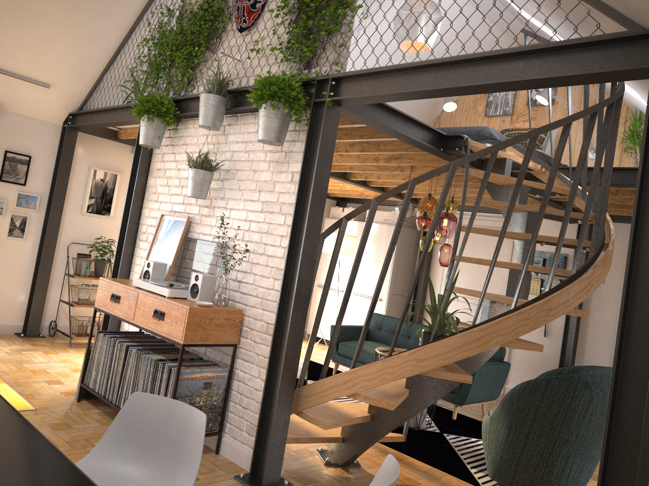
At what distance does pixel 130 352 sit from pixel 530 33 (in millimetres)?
4363

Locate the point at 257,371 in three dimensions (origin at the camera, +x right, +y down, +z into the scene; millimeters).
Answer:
(-431, 981, 3618)

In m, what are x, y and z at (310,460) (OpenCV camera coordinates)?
(-0.10, 1.67, 3.87)

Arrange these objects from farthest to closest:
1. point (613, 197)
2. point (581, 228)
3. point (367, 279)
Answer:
point (367, 279) → point (613, 197) → point (581, 228)

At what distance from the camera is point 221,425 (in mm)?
3707

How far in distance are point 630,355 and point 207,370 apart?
2.46m

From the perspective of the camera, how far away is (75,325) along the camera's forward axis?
611 cm

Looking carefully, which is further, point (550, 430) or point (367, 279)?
point (367, 279)

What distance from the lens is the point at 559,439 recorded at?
3.65m

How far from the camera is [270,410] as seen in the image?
3426mm

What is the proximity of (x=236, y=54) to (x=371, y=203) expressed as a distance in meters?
1.78

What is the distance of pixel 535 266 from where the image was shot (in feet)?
12.0

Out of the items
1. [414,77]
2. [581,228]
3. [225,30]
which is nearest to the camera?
[414,77]

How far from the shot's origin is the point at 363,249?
3423 mm

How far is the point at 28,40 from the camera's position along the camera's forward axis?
5385mm

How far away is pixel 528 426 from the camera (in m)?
3.74

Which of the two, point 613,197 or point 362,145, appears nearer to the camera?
point 362,145

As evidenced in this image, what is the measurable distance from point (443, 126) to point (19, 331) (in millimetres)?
6289

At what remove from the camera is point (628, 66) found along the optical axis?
2312 mm

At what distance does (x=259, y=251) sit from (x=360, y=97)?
4.12 ft

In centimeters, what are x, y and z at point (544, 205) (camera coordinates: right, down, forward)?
(128, -8, 325)

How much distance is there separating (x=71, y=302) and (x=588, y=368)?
5222mm

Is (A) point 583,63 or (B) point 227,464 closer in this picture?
(A) point 583,63
